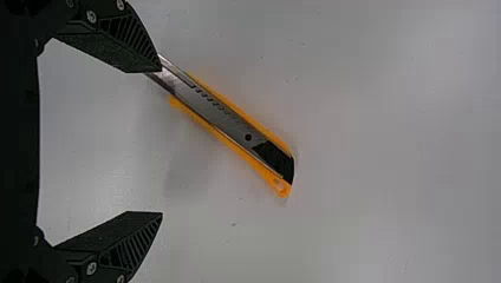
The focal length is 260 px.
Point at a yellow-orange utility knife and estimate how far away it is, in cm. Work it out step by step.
Location: (265, 151)
Opposite edges: (215, 135), (238, 108)
Size in the image = √((238 − 215)² + (135 − 108)²) = 35 px
Real size ≈ 2.8 cm
Distance from the camera = focal length × real size ÷ size in the image = 260 × 2.8 ÷ 35 = 20.8 cm
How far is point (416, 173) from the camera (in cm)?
24.2
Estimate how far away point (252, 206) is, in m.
0.223
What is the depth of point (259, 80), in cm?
21.8
